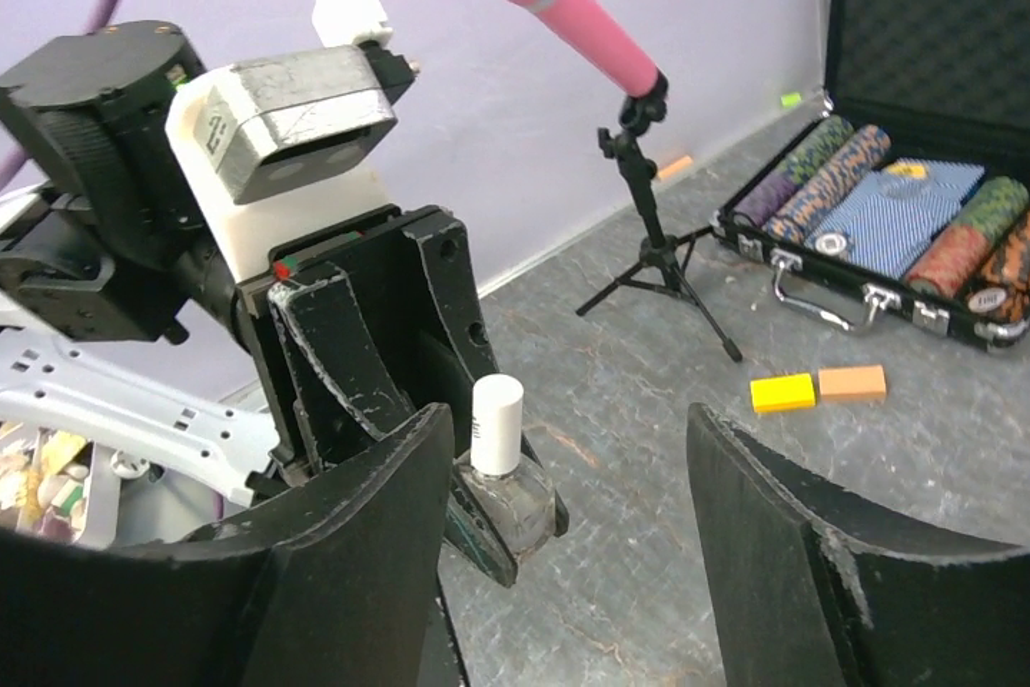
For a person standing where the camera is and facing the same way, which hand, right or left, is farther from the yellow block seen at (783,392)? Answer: left
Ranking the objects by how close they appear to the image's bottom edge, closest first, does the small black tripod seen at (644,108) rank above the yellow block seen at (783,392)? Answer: no
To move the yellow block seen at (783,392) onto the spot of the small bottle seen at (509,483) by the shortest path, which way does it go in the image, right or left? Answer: left
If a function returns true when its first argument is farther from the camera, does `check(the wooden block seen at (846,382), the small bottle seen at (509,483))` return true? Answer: yes
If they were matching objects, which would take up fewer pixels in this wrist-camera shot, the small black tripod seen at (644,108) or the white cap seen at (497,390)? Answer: the small black tripod
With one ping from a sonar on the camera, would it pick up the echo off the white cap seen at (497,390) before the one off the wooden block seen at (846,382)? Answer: yes
